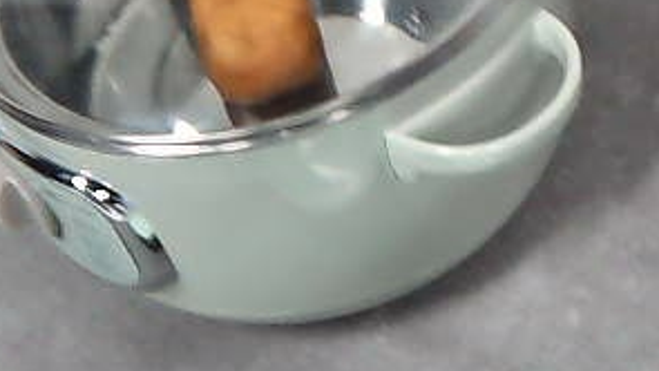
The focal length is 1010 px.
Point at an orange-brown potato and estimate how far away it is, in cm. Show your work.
Pixel: (253, 18)
Edge pixels: (194, 29), (309, 0)
Size in pixels = sqrt((309 - 194)^2 + (29 - 0)^2) = 119 px
Actual size: about 4.9 cm
Depth = focal length * actual size / size in pixels = 1010 * 4.9 / 119 = 41.6 cm
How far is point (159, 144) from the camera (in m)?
0.328
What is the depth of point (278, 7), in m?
0.407
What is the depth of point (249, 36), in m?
0.404
